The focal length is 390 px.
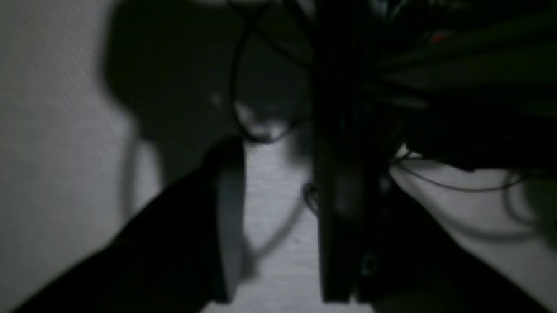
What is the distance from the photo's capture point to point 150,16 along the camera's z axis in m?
0.279

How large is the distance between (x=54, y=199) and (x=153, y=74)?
126 mm

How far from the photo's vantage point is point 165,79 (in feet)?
0.946

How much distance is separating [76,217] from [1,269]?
0.084 meters

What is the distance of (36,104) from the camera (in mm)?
293

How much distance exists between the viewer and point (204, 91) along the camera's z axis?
0.290m

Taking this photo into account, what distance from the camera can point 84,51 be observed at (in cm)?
28.5

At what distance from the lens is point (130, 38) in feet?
0.927

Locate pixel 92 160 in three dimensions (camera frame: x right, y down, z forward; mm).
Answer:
(-140, 3, 300)

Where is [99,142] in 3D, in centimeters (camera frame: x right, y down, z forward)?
(-13.3, -0.9, 29.7)

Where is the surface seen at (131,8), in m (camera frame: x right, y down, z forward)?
(-0.099, -0.099, 0.278)

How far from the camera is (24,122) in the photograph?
0.969ft

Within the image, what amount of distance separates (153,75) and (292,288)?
0.656 ft

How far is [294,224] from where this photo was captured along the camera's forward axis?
31.2 centimetres

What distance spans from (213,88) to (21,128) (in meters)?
0.146

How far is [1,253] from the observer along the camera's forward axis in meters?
0.317

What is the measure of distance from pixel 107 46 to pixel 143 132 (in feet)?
0.206

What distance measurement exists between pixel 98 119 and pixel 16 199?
9.5cm
